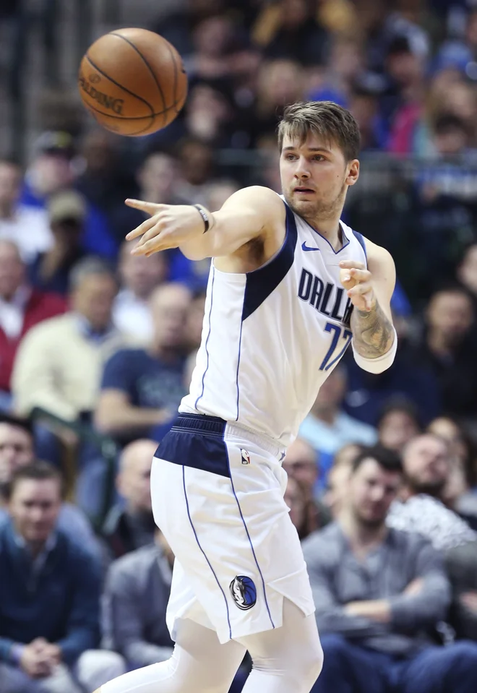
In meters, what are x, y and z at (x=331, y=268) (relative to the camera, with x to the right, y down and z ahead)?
(0.35, -0.30, 8.85)

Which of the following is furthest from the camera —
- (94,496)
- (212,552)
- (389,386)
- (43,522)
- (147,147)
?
(147,147)

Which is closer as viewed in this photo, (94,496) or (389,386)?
(94,496)

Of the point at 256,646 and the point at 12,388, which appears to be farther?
the point at 12,388

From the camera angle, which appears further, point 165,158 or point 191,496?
point 165,158

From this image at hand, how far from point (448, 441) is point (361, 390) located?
2.07 meters

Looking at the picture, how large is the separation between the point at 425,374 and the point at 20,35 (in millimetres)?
9330

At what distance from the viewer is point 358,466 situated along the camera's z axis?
1411cm

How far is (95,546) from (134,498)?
0.49 metres

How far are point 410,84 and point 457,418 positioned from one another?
658 centimetres

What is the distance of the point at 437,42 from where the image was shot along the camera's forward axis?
27937 millimetres

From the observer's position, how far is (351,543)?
45.5 feet

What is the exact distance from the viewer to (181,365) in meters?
17.6

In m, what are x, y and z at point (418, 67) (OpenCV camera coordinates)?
(1.97, -3.06, 25.55)

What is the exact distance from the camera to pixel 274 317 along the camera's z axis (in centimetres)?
847

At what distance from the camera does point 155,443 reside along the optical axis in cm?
1518

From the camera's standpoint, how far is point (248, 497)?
8383 mm

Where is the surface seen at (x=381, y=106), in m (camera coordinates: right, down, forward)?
(1.53, -2.56, 24.89)

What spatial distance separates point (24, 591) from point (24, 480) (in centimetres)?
64

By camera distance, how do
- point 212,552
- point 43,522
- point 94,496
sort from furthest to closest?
point 94,496 > point 43,522 > point 212,552

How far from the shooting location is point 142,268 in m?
19.4

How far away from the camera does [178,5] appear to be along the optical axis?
1147 inches

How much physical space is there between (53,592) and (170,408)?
3885 millimetres
